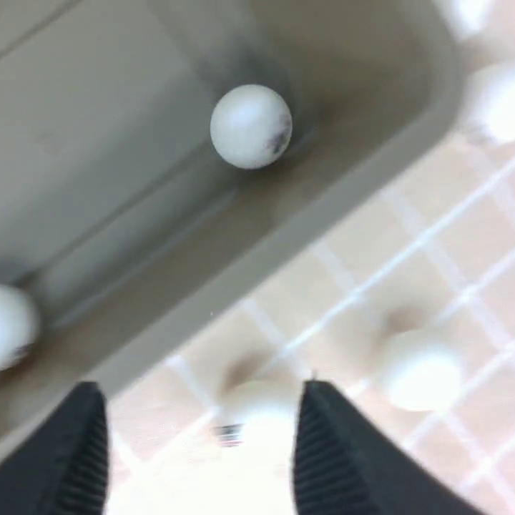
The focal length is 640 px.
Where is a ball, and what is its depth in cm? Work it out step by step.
Location: (252, 116)
Edge pixels: (251, 84), (251, 169)
Span in pixels = 169 − 84 = 85 px
True span ≈ 4.0 cm
Depth = focal length × true span / span in pixels = 640 × 4.0 / 85 = 30.1 cm
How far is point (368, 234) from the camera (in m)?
0.340
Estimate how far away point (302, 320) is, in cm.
33.6
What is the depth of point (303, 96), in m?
0.334
